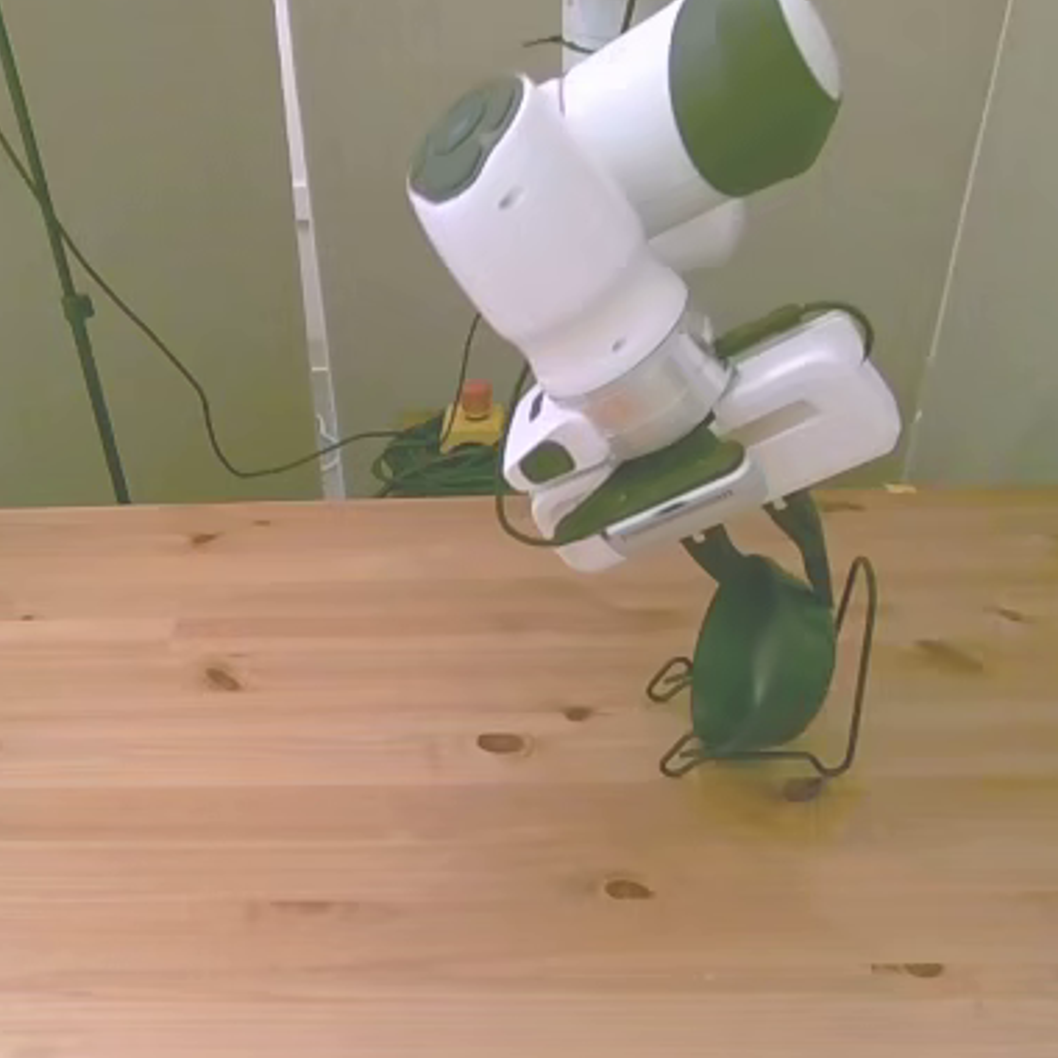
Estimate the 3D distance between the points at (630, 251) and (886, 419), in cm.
15.4
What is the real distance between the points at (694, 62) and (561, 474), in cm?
20.4
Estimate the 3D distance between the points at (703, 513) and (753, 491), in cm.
3.0
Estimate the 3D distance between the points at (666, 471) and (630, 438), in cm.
5.4
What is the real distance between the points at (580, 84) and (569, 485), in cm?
19.9
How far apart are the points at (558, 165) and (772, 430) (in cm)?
17.7
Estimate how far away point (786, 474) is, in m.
0.573
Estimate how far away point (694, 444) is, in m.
0.557
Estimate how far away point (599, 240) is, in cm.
49.0
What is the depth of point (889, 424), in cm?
54.1
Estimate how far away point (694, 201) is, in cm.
53.7
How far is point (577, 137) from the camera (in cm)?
49.0
